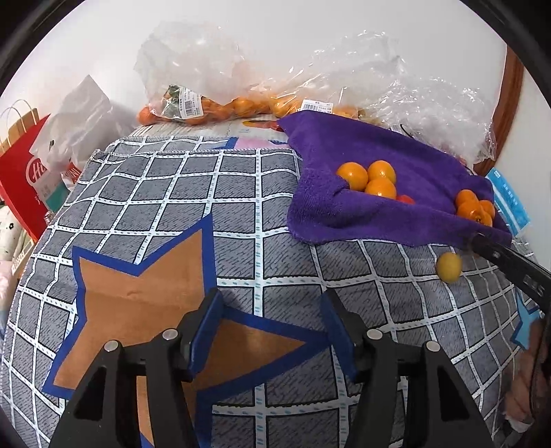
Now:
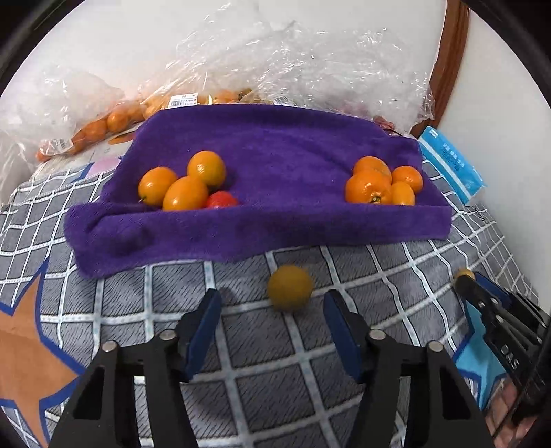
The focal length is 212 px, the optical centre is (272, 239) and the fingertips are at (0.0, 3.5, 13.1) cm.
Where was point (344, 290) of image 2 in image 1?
[465, 276]
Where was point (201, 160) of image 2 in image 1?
[385, 168]
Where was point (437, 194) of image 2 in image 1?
[502, 224]
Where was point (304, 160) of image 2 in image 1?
[422, 182]
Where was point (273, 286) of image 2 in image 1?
[444, 266]
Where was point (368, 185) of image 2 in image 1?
[474, 210]
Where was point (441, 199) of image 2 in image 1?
[505, 227]
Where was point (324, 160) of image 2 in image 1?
[434, 186]
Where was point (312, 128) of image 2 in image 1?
[415, 157]
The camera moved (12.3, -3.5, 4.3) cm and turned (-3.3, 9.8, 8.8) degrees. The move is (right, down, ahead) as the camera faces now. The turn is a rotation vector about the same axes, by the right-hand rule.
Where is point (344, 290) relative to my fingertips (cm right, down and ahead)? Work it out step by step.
Match in image 1: (465, 276)
Lens distortion: too large to triangulate
Depth by eye ≈ 13.8 cm
Right of the camera ≈ 5.0 cm
Down from the camera ≈ 3.5 cm
From the fingertips = (right, down, depth) - fingertips = (5.0, 3.5, 13.8) - (0.0, 3.5, 13.1) = (5.0, 0.0, 0.7) cm
Between the fingers? no
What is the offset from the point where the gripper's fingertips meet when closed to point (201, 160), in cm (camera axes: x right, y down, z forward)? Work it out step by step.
Match in image 1: (385, 168)
Lens distortion: too large to triangulate
Depth by eye ≈ 15.1 cm
Right of the camera ≈ -5.5 cm
Down from the camera ≈ -6.1 cm
From the fingertips = (right, down, depth) - fingertips = (-5.5, -6.1, 15.1) - (0.0, 3.5, 13.1) = (-5.5, -9.6, 2.0) cm
Between the fingers? no
